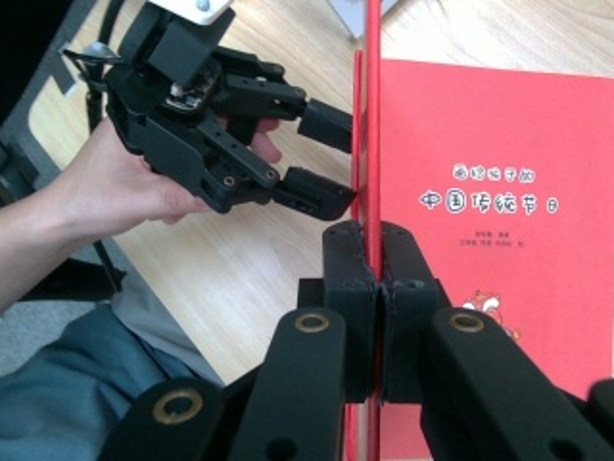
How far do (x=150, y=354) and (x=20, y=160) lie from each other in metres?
1.183

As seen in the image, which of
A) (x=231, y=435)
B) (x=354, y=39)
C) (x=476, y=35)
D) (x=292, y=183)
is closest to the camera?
(x=231, y=435)

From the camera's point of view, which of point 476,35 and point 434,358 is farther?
point 476,35

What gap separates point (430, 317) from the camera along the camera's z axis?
78 millimetres

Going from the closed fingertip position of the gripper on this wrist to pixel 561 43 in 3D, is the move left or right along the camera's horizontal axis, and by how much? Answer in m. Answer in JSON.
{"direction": "right", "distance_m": 0.164}

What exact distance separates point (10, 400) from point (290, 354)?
1.535 feet

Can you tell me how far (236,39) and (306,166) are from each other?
0.137 meters

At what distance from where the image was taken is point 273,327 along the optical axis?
362 millimetres

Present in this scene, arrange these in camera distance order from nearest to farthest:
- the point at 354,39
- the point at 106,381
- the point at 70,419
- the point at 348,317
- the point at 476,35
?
the point at 348,317
the point at 476,35
the point at 354,39
the point at 70,419
the point at 106,381

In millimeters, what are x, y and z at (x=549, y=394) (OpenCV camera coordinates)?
(32, 22, 53)

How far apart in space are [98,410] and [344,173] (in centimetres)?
30.0

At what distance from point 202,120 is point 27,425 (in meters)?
0.316

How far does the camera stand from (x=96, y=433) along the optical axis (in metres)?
0.355

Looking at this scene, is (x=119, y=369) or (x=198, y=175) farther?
(x=119, y=369)

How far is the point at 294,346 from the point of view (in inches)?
2.59

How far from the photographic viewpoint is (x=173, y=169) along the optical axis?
208 mm

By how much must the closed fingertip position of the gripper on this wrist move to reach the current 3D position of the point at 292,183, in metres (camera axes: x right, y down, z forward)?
(-0.022, -0.034, 0.111)

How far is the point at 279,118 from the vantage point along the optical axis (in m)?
0.250

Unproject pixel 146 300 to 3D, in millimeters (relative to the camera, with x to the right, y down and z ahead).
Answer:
(-163, 72, 434)

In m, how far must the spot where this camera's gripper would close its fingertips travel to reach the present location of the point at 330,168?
0.241

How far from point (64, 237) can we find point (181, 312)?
155mm

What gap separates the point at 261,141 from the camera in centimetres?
26.7

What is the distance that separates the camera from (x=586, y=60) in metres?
0.276

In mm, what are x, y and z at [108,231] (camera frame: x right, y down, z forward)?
(-124, 1, 266)

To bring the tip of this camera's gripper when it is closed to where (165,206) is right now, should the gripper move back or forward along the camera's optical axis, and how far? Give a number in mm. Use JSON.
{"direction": "forward", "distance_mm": 141}

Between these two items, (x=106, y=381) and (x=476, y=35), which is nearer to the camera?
(x=476, y=35)

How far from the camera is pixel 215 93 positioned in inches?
8.85
